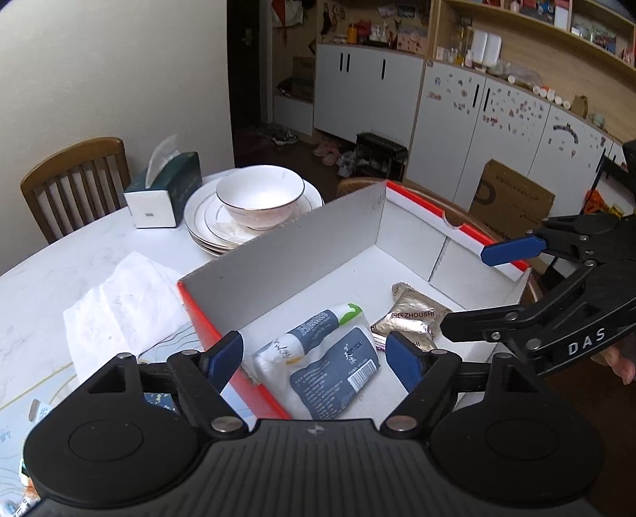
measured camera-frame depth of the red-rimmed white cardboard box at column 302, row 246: 32 centimeters
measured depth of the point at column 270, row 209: 34 centimeters
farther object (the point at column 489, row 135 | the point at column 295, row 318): the point at column 489, row 135
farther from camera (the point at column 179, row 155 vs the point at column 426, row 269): the point at column 179, row 155
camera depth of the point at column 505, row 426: 5 centimeters
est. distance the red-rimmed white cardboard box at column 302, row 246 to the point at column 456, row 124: 171 centimeters
